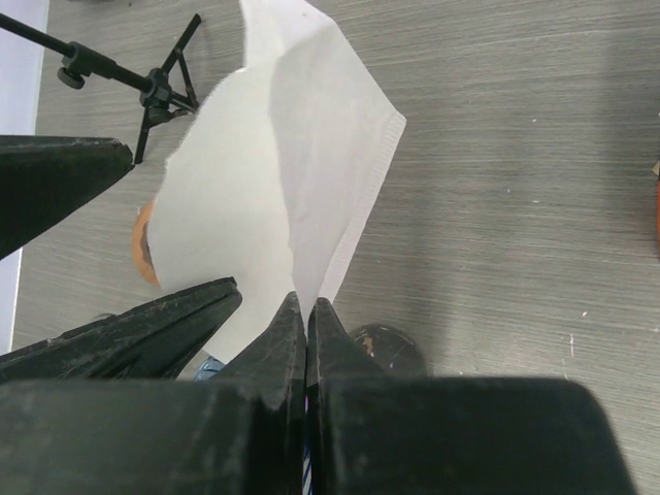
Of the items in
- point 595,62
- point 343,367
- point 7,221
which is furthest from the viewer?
point 595,62

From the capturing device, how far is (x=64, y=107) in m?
0.622

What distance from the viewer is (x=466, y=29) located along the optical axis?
1.256 ft

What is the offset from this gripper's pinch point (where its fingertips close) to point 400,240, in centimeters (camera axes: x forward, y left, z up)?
(24.9, -6.9, 2.6)

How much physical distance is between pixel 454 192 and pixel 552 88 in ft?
0.352

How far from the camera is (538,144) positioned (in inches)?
13.93

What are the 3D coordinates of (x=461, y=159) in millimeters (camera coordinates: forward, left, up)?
(379, -110, 74)

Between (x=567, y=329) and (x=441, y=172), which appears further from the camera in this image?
(x=441, y=172)

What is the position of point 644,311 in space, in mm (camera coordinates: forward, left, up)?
(317, -221, -46)

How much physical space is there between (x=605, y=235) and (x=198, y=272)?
1.023 feet

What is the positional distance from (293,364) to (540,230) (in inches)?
12.40

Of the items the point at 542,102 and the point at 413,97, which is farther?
the point at 413,97

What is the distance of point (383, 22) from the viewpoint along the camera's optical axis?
0.417 meters

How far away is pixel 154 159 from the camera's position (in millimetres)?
538

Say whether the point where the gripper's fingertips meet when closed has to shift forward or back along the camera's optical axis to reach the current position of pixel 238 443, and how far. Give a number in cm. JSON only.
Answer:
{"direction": "back", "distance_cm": 11.4}

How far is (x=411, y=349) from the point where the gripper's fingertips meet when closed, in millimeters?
257

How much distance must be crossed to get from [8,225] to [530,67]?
36.9 cm

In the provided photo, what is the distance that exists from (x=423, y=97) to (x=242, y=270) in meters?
0.312

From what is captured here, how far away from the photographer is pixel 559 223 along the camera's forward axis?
1.129 feet

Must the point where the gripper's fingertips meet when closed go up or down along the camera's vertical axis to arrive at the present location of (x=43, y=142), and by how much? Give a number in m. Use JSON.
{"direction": "up", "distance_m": 0.052}

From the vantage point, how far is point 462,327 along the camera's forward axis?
1.215 feet

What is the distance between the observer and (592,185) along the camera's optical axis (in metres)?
0.336

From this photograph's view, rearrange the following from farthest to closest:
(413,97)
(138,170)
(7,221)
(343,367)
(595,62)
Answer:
(138,170)
(413,97)
(595,62)
(7,221)
(343,367)

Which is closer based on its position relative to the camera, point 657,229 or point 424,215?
point 657,229

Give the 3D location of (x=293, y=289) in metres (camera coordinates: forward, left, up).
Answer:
(0.142, 0.012, -0.013)

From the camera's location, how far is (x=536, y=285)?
13.71 inches

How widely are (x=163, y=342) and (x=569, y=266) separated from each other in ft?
1.042
